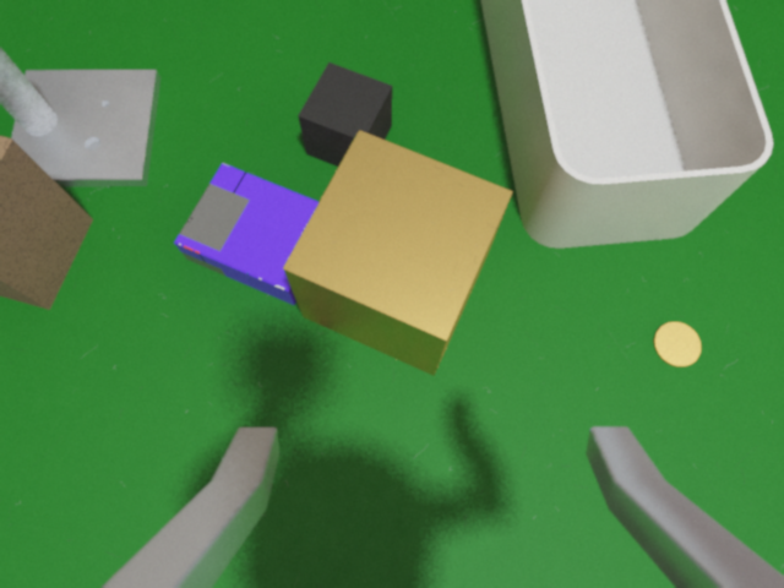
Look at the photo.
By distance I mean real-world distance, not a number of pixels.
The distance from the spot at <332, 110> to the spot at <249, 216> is 70 millimeters.
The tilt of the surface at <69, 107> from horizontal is 0°.
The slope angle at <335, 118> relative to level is 0°.
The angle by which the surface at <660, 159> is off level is 0°.
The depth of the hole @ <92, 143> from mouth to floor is 4 millimeters.
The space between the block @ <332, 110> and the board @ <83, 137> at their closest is 89 millimeters.
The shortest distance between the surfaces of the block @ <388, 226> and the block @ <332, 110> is 15 millimeters.
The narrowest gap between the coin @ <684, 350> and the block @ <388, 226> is 96 millimeters.
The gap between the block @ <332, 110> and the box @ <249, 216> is 34 millimeters.
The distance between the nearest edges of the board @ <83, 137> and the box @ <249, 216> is 43 millimeters.
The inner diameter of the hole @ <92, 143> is 9 millimeters.
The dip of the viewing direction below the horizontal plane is 71°.
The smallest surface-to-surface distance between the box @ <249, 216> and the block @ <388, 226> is 7 millimeters.
